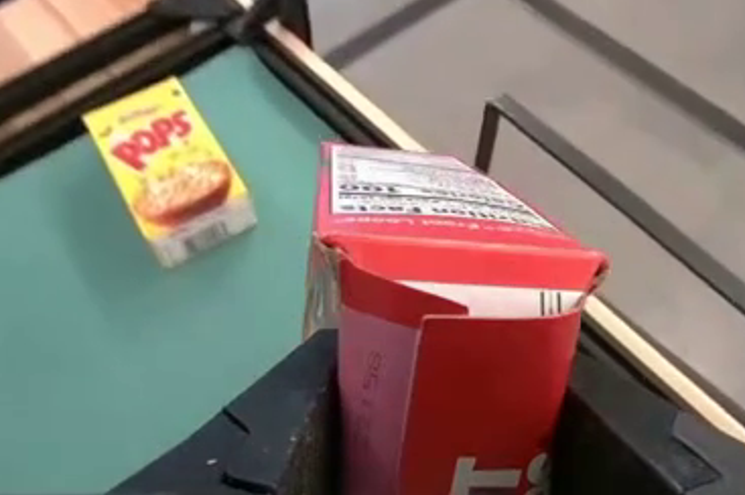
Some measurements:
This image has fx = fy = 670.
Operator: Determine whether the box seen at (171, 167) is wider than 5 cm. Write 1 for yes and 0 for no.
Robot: 1
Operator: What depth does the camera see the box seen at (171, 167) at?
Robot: roughly 43.9 cm
